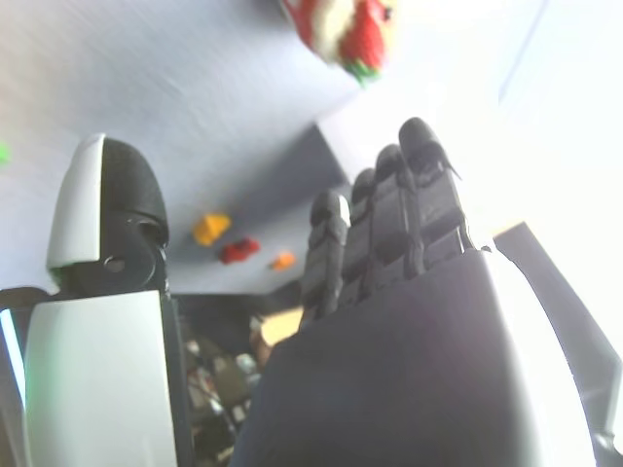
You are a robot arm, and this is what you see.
For this image, determine the depth of the surface at x=508, y=191. (Unit: cm)
25.9 centimetres.
The surface at x=590, y=88 nearer to the lens than the surface at x=170, y=162? Reply YES or NO.
NO.
Estimate the true distance between the surface at x=590, y=88 and the surface at x=508, y=191. (Unit: cm)
21.5 centimetres.
depth of the surface at x=275, y=213 relative to the surface at x=340, y=100, how much more
(Unit: cm)
16.3 centimetres.
Camera distance of the surface at x=583, y=158? (Unit: cm)
41.0 centimetres.
